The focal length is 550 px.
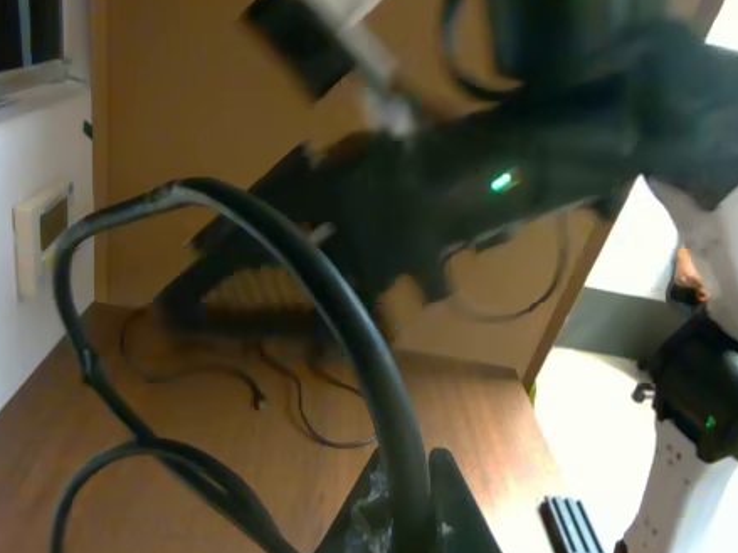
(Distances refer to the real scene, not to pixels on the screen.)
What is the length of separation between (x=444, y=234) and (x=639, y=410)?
2909mm

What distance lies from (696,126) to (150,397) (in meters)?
0.788

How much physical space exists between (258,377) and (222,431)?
5.31 inches

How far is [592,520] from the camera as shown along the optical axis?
29.33 inches

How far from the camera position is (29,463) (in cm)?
68.1

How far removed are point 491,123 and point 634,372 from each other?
323.7 centimetres

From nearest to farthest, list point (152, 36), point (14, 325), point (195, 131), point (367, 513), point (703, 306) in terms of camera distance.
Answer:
point (367, 513) < point (703, 306) < point (14, 325) < point (152, 36) < point (195, 131)

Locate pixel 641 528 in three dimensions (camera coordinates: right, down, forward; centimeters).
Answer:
(27.1, 25.2, 51.3)

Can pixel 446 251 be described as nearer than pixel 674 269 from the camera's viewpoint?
Yes

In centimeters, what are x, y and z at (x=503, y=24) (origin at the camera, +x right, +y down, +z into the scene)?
(5.4, -10.0, 21.3)

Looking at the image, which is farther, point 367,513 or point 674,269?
point 674,269

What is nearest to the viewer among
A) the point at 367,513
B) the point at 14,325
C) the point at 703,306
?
the point at 367,513

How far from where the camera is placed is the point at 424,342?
3.494ft

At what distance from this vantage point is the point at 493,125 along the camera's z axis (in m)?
0.224

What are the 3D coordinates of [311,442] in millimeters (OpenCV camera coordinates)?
(-81, 243, 804)

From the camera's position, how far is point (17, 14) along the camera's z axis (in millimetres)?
773

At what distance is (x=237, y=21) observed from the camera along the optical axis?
2.608 feet

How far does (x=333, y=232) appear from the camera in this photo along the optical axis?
0.609 ft

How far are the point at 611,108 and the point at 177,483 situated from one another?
2.187 ft

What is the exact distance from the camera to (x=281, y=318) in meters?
0.194

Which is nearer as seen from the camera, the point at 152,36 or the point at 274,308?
the point at 274,308

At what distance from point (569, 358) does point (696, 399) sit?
9.108ft

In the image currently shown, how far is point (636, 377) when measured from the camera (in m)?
2.970
